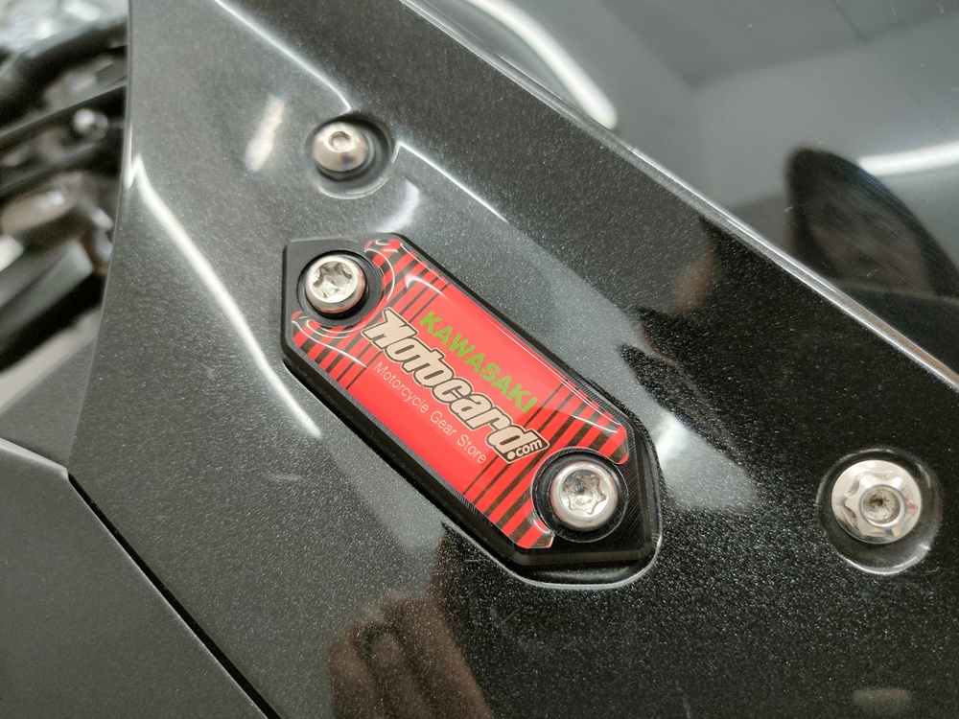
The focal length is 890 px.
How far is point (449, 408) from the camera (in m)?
0.135
